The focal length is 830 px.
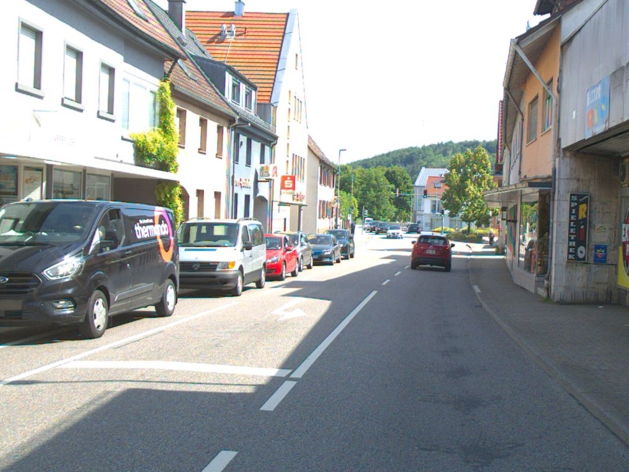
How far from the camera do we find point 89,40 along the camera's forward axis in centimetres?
2148

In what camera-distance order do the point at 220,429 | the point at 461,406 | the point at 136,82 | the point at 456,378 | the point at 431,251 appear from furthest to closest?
the point at 431,251 → the point at 136,82 → the point at 456,378 → the point at 461,406 → the point at 220,429

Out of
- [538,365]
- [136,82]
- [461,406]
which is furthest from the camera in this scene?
[136,82]

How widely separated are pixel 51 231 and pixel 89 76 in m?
9.07

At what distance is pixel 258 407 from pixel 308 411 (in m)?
0.45

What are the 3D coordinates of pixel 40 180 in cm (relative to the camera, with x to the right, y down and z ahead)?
(-666, -130, 2084)

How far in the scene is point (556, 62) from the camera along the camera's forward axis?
76.2 feet

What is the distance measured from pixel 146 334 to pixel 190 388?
4.66m

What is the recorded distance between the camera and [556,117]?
23.8 m

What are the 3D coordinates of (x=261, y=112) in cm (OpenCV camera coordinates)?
(-271, -611, 4334)

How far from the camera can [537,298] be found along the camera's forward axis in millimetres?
21479

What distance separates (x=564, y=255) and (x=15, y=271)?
1309 cm

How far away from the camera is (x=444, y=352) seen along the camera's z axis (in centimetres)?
1157

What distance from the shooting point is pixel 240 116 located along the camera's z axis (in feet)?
121

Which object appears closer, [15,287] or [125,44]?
[15,287]

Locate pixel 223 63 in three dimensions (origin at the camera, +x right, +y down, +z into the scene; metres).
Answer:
(-4.79, -8.68, 44.41)

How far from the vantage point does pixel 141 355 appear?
1039 cm

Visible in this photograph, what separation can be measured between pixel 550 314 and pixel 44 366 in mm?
10962

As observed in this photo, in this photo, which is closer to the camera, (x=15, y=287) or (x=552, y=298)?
(x=15, y=287)

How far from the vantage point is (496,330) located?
1519 centimetres

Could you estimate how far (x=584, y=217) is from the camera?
20144 millimetres

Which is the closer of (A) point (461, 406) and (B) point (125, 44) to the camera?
(A) point (461, 406)

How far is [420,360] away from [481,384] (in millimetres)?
1755
